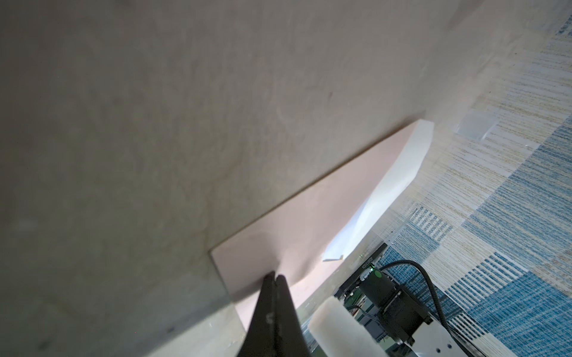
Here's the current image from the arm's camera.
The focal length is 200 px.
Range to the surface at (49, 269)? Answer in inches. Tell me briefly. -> Measured from the camera, the surface at (49, 269) is 1.2 inches away.
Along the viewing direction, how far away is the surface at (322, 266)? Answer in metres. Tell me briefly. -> The surface at (322, 266) lies at roughly 0.159 metres from the camera.
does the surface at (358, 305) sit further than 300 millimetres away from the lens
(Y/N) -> Y
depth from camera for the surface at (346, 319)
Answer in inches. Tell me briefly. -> Measured from the camera, the surface at (346, 319) is 4.2 inches away.
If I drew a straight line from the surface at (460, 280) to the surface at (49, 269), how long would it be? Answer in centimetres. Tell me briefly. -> The Euclidean distance from the surface at (460, 280) to the surface at (49, 269) measures 85.6 centimetres.
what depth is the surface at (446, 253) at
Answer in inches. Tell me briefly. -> The surface at (446, 253) has a depth from the camera of 23.7 inches.
